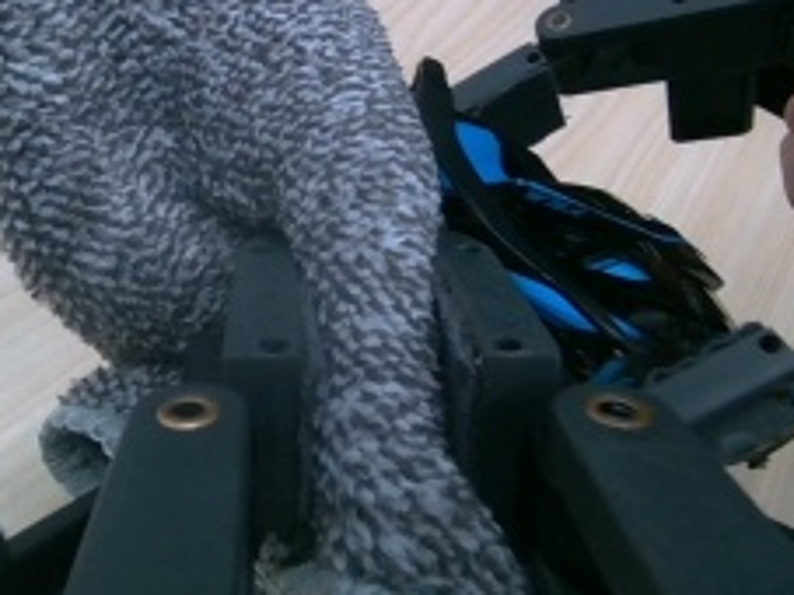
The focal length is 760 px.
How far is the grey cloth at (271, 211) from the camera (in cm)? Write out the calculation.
Actual size ≈ 5.9 cm
Opposite edges: (44, 303), (427, 149)
Apparent size = √((427 - 44)² + (303 - 149)²) = 413 px
Depth = focal length × actual size / apparent size = 760 × 5.9 / 413 = 10.9 cm
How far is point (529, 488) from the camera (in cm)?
7.6
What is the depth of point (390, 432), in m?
0.080
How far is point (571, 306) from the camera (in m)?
0.132
